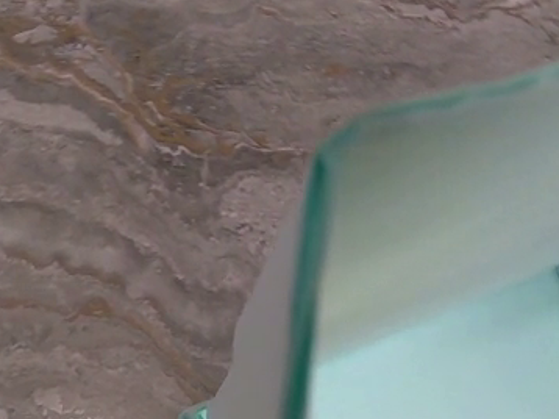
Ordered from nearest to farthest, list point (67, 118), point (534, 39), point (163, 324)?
point (163, 324), point (67, 118), point (534, 39)

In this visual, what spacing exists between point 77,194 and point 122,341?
0.188ft

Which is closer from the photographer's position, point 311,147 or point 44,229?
point 44,229

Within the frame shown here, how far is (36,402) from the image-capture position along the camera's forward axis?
0.627ft

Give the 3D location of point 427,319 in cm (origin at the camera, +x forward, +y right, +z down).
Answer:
(19.8, 4.6, 3.5)

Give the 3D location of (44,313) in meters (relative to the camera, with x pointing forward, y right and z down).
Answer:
(0.202, -0.081, 0.036)

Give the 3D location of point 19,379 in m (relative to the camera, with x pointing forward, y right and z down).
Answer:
(0.193, -0.086, 0.056)

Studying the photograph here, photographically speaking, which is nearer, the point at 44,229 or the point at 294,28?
the point at 44,229

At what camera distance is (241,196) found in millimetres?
236

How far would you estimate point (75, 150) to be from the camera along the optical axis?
8.96 inches

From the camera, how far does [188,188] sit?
232mm

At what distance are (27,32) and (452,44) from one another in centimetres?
18.4

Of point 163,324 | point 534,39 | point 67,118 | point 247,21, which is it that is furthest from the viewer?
point 534,39

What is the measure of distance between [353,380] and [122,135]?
12.5 cm

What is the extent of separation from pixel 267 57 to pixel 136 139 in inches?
2.68

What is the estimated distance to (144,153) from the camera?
0.234 metres

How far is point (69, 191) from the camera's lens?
221 mm

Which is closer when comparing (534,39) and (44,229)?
(44,229)

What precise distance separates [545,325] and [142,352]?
0.137 m

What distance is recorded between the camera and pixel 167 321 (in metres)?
0.211

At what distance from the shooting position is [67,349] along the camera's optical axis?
0.655ft

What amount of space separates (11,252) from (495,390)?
16.9 centimetres

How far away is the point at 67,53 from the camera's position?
0.243 meters
